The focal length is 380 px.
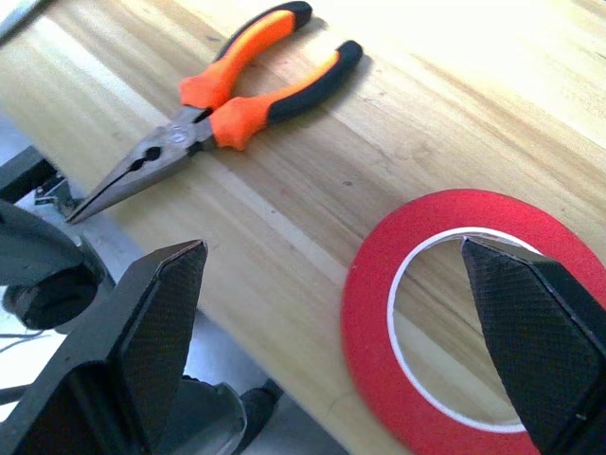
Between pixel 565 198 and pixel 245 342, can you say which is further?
pixel 565 198

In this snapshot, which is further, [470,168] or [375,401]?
[470,168]

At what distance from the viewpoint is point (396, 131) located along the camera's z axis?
187mm

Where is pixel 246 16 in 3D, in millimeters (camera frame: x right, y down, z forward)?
(-28, -121, 210)

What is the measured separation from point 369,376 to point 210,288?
74 millimetres

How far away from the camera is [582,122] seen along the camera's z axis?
19.3 cm

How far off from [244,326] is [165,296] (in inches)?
3.37

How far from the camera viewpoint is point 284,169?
7.00 inches

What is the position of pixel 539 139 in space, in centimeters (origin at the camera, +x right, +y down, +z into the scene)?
(12.7, -4.6, 18.8)

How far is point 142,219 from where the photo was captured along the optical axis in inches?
6.60

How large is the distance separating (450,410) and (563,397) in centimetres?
8.6

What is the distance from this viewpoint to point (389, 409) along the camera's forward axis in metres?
0.139

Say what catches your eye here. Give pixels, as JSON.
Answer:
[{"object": "tape", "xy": [473, 314]}]

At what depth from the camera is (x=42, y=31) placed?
7.95 inches

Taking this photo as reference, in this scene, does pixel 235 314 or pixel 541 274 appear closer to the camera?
pixel 541 274

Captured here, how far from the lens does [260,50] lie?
19.8 centimetres

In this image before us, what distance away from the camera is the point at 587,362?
58mm

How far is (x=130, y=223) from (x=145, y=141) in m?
0.037
